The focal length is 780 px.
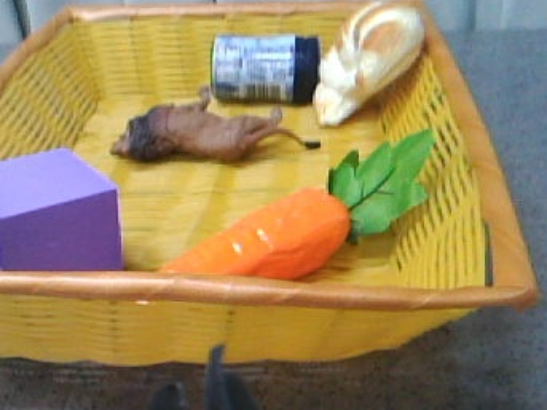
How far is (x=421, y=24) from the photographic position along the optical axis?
0.51 meters

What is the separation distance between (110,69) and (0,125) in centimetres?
15.6

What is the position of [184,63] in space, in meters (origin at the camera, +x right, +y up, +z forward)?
(-0.071, 0.113, 0.623)

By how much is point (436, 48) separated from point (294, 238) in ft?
0.67

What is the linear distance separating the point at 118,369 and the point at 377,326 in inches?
5.03

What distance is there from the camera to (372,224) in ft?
1.31

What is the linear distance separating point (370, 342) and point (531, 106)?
357 millimetres

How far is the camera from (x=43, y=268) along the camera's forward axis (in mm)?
331

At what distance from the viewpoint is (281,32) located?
62.8 centimetres

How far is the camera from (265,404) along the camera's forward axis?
1.113 feet

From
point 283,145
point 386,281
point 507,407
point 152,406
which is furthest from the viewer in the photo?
point 283,145

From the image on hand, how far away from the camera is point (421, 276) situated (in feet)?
1.20

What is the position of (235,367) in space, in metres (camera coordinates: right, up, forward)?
(-0.017, -0.074, 0.357)

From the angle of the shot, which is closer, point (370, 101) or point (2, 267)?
point (2, 267)

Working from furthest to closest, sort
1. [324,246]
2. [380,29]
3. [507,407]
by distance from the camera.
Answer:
[380,29] → [324,246] → [507,407]

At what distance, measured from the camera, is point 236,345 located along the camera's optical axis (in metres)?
0.32

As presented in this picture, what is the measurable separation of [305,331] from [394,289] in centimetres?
3.9

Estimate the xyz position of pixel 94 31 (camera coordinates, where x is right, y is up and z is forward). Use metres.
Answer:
(-0.138, 0.135, 0.603)

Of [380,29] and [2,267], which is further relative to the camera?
[380,29]

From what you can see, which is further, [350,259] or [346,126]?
[346,126]

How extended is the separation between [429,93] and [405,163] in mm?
87

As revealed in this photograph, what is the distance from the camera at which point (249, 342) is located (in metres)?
0.31

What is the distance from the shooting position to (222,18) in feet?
2.02
